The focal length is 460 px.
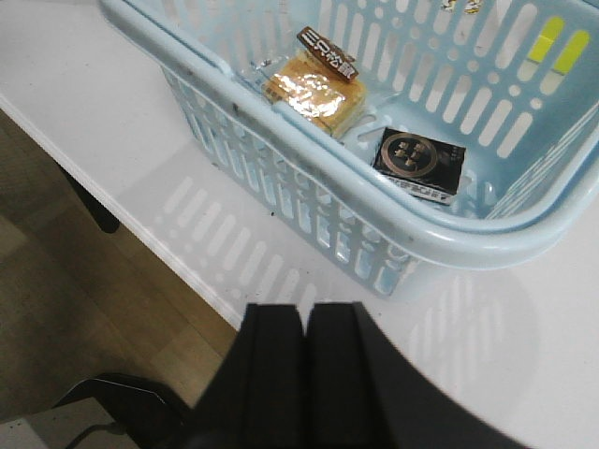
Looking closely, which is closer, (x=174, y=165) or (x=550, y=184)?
(x=550, y=184)

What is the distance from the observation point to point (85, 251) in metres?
1.197

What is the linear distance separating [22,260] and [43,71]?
2.814ft

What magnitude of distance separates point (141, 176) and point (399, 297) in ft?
0.835

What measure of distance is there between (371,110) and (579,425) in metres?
0.313

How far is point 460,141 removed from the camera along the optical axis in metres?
0.428

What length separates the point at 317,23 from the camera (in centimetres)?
46.1

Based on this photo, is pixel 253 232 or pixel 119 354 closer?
pixel 253 232

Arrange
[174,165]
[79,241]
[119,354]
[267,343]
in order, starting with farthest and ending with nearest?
[79,241] → [119,354] → [174,165] → [267,343]

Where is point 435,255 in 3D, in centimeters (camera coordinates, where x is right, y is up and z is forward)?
(6.1, -1.8, 20.2)

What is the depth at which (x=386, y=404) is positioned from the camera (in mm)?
72

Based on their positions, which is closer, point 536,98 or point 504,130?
point 536,98

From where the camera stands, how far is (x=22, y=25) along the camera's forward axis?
1.724ft

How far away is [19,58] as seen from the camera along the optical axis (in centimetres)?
50.0

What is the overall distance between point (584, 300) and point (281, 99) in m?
0.302

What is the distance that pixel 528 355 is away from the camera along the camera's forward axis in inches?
14.00

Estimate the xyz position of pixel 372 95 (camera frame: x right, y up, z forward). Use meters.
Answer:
(0.077, 0.119, 0.465)

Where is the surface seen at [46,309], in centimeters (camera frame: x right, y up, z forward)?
(-60.4, -23.1, 112.2)

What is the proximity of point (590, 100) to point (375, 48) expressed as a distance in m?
0.191

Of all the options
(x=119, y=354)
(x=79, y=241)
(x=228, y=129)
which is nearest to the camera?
(x=228, y=129)

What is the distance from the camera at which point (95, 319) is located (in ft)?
3.646

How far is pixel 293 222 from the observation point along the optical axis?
0.377 m

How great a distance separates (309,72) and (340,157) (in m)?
0.225
